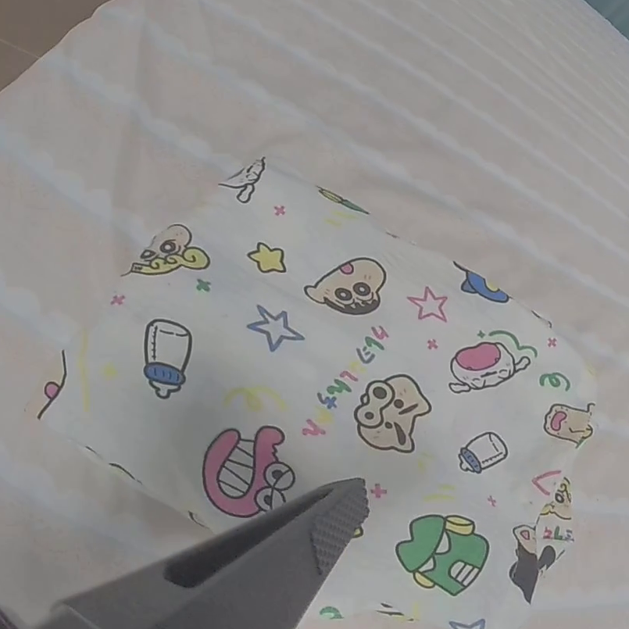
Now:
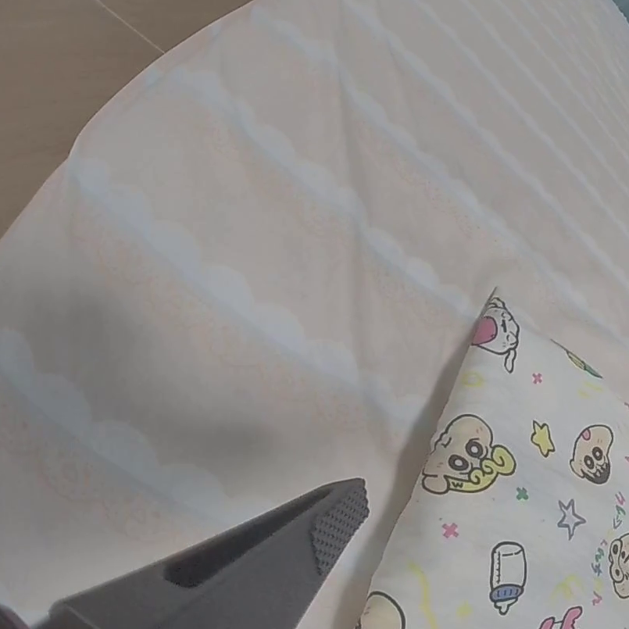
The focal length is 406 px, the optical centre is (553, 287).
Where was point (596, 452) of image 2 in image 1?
[359, 287]
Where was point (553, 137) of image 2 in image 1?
[386, 45]
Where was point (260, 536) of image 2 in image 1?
on the gripper
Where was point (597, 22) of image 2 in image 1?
out of view
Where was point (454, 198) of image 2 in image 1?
[241, 91]
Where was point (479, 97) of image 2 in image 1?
[291, 21]
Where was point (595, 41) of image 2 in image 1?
out of view
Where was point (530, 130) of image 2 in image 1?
[352, 39]
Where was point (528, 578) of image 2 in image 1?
[200, 375]
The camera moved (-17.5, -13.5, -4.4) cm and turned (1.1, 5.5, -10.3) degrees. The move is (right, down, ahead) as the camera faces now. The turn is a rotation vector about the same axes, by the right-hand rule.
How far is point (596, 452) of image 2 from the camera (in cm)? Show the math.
Same point in image 1: (359, 287)
Lens distortion: too large to triangulate
Estimated depth ≈ 27.3 cm
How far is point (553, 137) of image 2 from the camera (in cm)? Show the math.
Same point in image 1: (386, 45)
Lens distortion: too large to triangulate
Estimated depth ≈ 42.9 cm
